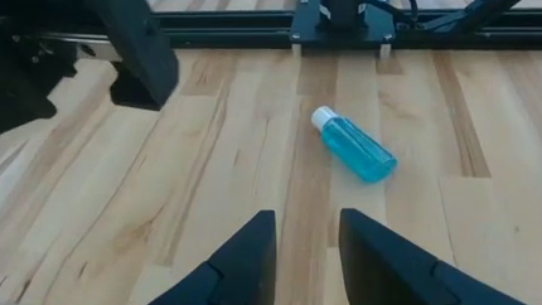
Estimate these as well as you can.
Work out how far left or right the cap at (323, 115) is from the claw. (in centimeters) A rough figure will do.

right: 4 cm

If the gripper were to line up with the small blue tube at (356, 149), would it shift left or right?

right

What's the along-axis gap between the gripper tips and the cap at (323, 115)? (in centimeters) A rough figure will do.

27 cm

Would the hand remain short of the small blue tube at (356, 149) following a 30 cm forward move along its axis?

no

